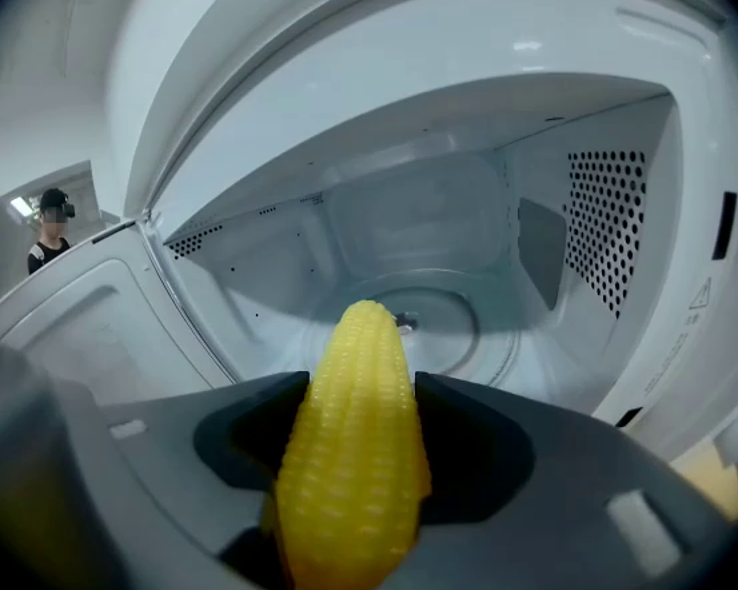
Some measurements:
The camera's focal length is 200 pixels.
* **yellow corn cob (x, y):** [352, 451]
* **closest between pixel [206, 305] and pixel [434, 163]:** pixel [206, 305]
